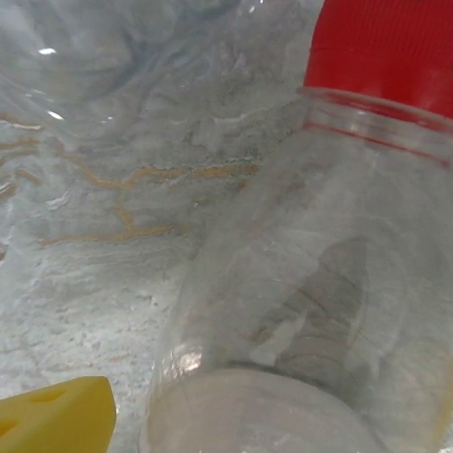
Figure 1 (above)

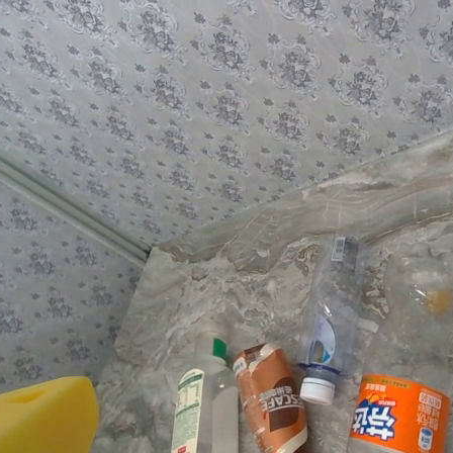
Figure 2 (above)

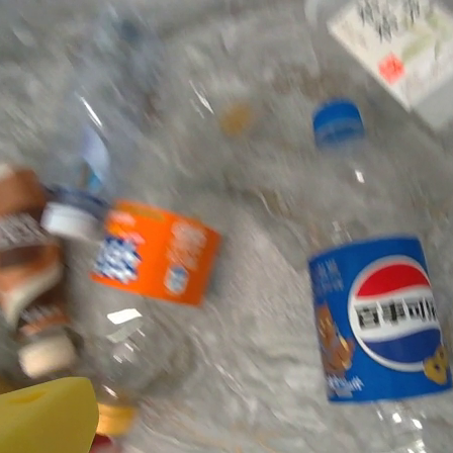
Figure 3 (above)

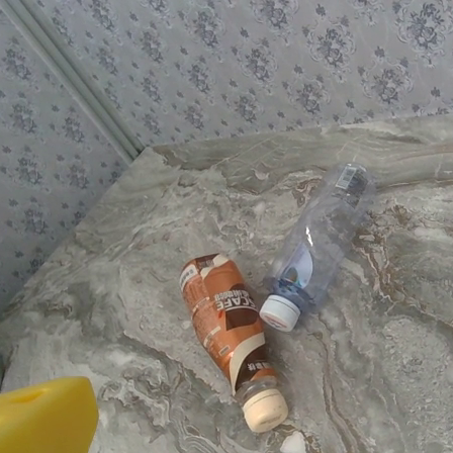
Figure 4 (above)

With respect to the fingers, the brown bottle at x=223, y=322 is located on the left.
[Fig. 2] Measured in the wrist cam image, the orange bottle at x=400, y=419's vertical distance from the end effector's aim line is 162 mm down.
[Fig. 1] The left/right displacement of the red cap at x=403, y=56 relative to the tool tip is 22 mm right.
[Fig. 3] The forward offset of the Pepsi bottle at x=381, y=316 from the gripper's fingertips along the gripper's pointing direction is 84 mm.
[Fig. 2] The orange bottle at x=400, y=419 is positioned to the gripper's right.
